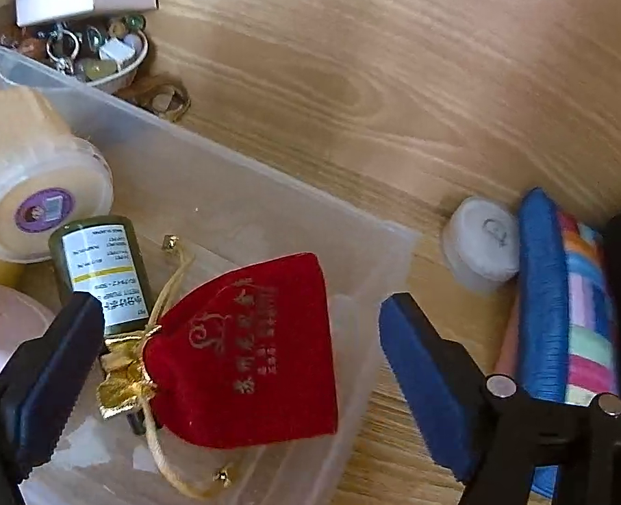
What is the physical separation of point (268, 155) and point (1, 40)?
0.699ft

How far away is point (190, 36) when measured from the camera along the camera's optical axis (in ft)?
0.858

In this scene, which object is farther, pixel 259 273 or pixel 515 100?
pixel 515 100

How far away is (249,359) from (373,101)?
0.647 ft

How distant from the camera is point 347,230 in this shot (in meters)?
0.187

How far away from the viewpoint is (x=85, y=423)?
0.162 meters

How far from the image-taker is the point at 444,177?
29.7 centimetres

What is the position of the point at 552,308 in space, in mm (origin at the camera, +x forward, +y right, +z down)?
(209, 137, 35)

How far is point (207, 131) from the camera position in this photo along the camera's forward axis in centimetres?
29.3

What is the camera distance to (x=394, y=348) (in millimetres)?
108

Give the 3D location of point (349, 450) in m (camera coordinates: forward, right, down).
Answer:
(0.120, 0.014, 0.061)

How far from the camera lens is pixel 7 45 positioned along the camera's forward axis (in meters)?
0.203

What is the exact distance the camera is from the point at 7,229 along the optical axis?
0.144m

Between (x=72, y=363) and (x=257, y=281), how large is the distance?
0.273ft

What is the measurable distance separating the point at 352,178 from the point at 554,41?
0.574 ft

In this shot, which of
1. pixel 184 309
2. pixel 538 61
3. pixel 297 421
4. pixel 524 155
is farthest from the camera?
pixel 524 155

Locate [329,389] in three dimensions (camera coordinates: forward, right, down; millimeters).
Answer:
(132, 7, 44)

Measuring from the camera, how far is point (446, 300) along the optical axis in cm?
27.0

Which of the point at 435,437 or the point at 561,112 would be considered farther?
the point at 561,112

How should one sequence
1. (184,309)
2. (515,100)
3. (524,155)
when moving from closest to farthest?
(184,309) < (515,100) < (524,155)

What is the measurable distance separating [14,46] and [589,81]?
377 millimetres

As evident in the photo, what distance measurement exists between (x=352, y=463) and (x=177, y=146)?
0.175 m

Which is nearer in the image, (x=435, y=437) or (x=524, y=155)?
(x=435, y=437)
